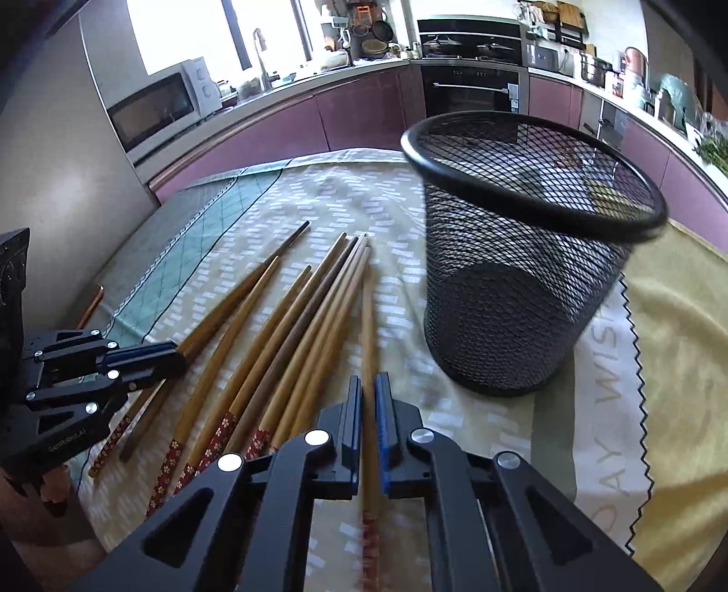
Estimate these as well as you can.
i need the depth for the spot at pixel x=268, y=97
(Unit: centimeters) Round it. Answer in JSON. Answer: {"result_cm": 63}
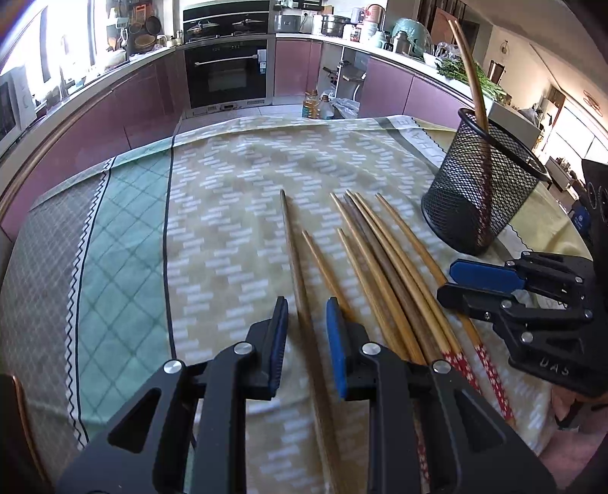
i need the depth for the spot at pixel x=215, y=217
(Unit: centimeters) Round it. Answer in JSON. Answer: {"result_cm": 16}
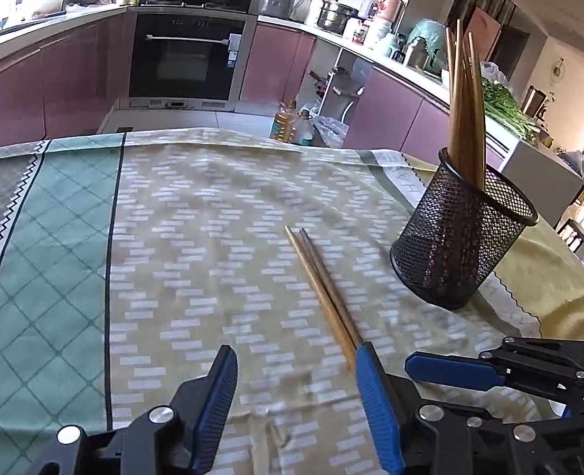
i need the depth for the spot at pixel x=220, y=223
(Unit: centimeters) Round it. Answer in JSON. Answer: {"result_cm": 24}
